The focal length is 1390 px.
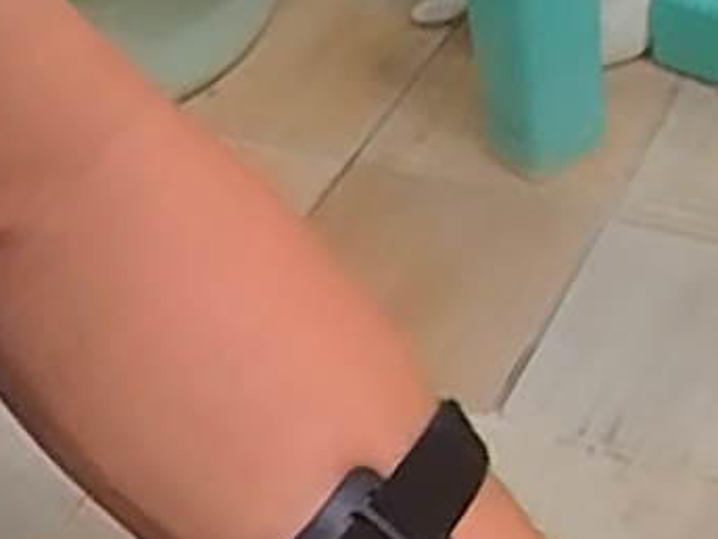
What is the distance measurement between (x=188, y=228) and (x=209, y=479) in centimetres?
5.9

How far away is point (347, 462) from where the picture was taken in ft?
1.106

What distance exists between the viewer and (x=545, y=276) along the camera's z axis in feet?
2.406

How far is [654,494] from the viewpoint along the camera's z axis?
1.931 ft

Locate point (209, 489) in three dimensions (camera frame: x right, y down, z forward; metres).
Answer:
(-0.035, 0.052, 0.334)

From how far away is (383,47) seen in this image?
870 mm

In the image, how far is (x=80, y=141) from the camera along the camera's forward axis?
32.4 centimetres

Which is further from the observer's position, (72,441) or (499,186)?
(499,186)

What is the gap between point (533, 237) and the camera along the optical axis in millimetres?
745

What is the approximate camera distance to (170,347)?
33.1cm

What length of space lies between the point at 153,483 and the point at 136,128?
3.26 inches

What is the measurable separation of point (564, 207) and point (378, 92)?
6.14 inches

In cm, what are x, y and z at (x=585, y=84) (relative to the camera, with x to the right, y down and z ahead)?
(12.3, -10.1, 75.6)

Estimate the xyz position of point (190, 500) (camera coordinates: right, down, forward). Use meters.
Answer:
(-0.039, 0.055, 0.335)

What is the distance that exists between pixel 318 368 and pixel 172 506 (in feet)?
0.155

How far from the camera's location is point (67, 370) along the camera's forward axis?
33.6cm

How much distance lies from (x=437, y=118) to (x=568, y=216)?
0.369 ft

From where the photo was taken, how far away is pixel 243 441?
0.333 metres

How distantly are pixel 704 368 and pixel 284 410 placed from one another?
37.3 cm

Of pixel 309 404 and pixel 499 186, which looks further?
pixel 499 186
